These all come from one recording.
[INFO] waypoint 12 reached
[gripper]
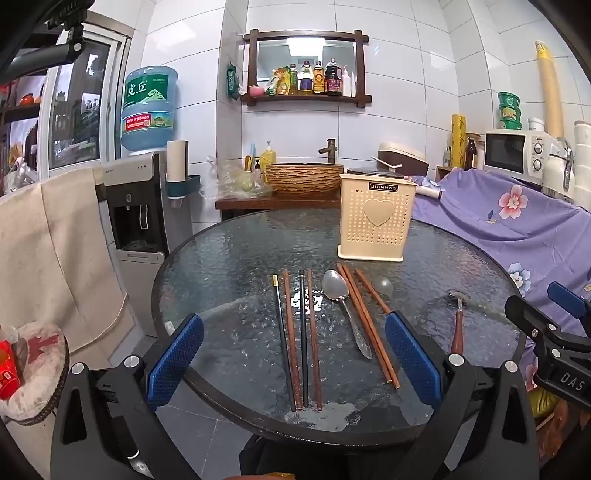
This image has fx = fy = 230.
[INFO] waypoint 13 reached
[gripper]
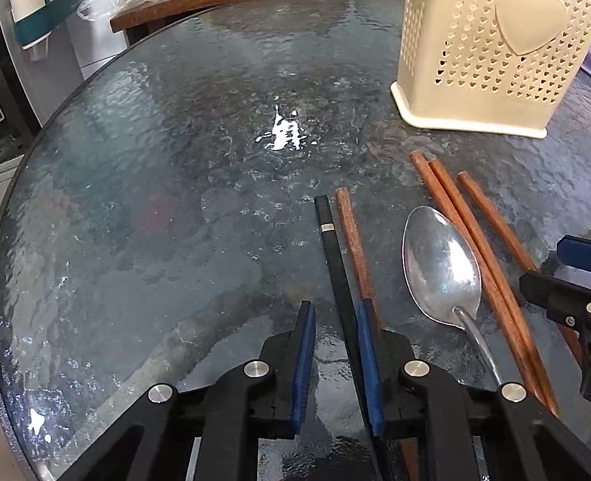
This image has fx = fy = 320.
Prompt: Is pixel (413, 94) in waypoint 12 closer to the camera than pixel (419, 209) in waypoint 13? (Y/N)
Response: N.

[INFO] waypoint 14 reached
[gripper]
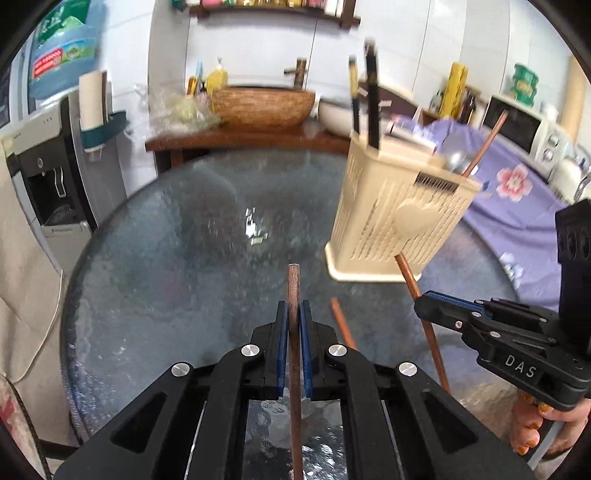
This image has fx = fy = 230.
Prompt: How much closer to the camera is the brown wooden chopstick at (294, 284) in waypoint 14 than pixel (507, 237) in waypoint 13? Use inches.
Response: 0.9 inches.

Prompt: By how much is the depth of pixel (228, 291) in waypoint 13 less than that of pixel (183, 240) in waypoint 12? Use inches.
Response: 33.8 inches.

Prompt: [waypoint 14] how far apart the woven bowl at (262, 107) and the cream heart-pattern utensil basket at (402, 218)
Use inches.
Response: 23.8 inches.

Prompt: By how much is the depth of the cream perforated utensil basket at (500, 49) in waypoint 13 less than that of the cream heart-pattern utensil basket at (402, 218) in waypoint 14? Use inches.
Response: 2.4 inches.

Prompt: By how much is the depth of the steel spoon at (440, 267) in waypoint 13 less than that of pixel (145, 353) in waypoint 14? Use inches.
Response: 1.5 inches.

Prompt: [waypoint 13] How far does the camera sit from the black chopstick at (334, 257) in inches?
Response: 5.9 inches.

